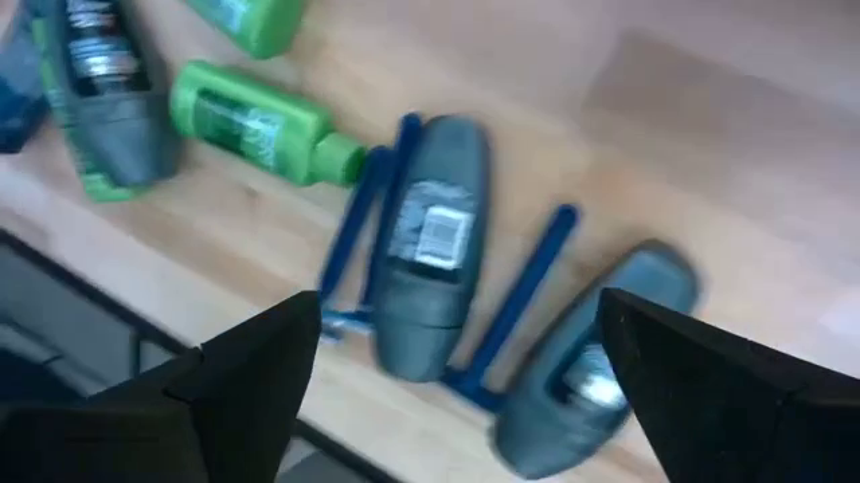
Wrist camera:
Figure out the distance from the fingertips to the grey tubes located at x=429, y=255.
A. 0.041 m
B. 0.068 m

B

